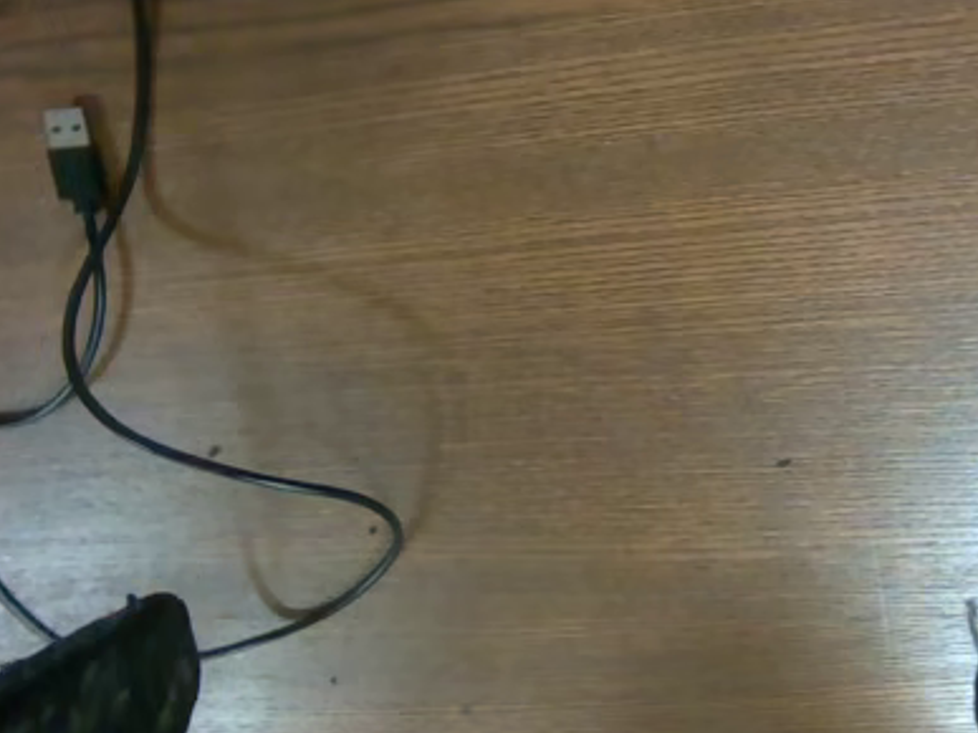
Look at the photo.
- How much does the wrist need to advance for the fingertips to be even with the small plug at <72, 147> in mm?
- 206 millimeters.
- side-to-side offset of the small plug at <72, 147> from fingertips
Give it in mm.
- Left 179 millimeters.
